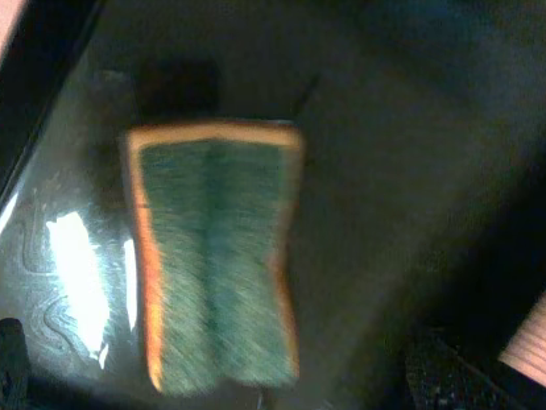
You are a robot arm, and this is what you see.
Where in the image do you see the sponge, and how far from the camera (in cm)?

x=215, y=259, 13.8 centimeters

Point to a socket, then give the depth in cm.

can't see any socket

